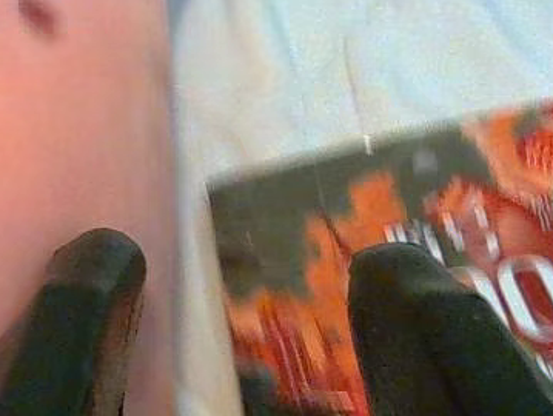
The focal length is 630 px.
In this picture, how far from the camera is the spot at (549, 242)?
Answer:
221 millimetres
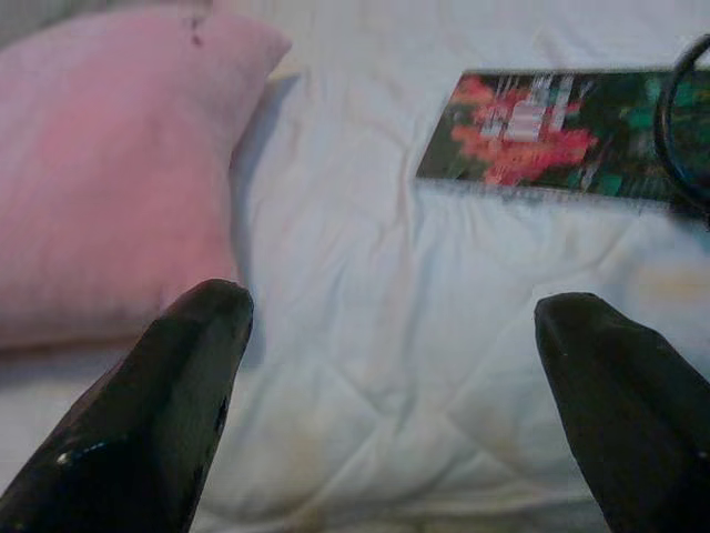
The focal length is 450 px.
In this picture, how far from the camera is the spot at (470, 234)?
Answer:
311 millimetres
